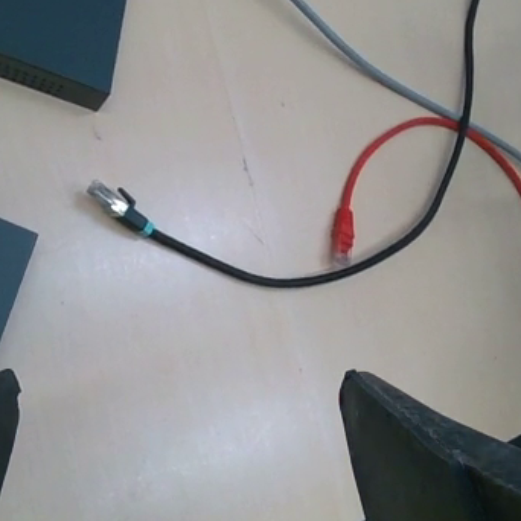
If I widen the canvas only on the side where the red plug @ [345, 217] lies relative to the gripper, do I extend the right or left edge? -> right
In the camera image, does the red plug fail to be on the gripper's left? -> yes
